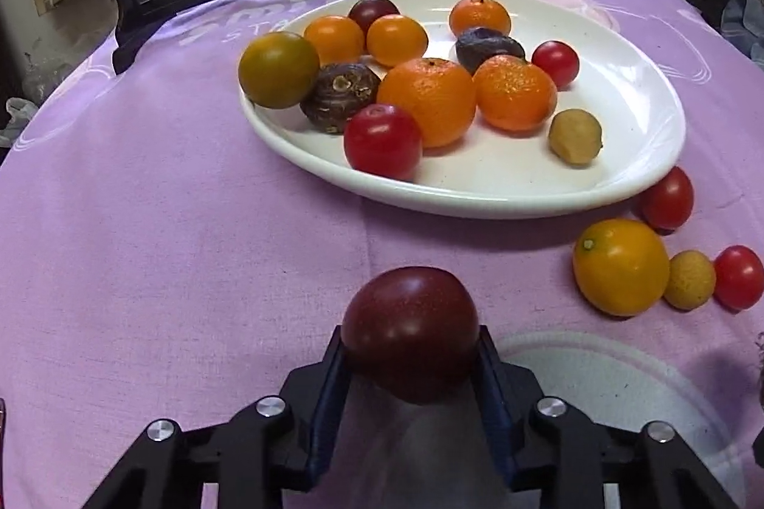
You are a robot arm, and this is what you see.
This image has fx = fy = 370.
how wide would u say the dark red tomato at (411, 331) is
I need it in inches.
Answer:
1.5 inches
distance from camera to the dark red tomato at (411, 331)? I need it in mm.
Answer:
95 millimeters
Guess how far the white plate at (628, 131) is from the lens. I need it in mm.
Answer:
181 millimeters
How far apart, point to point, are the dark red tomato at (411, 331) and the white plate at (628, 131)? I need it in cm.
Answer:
17.6 centimeters
